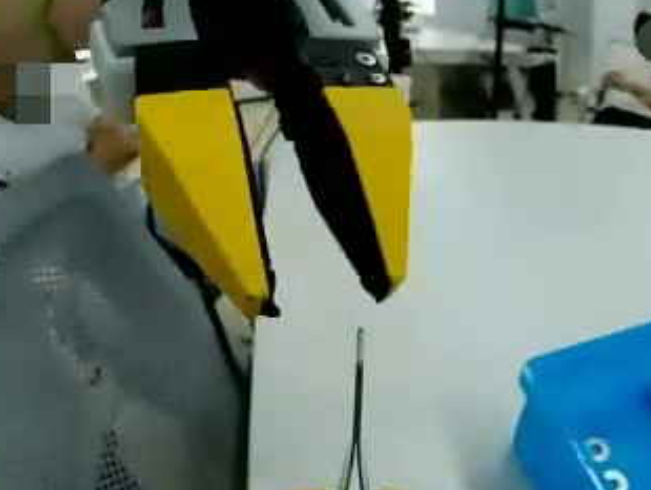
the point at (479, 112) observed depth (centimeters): 239.0
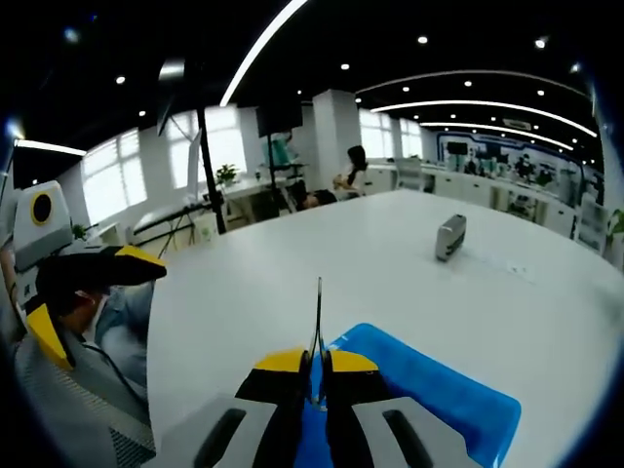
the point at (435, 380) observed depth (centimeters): 11.1
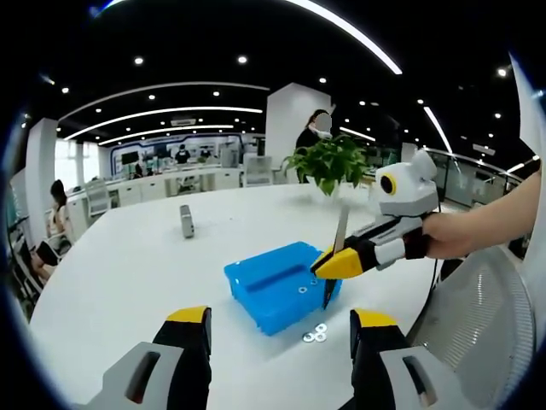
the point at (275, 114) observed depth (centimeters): 333.5
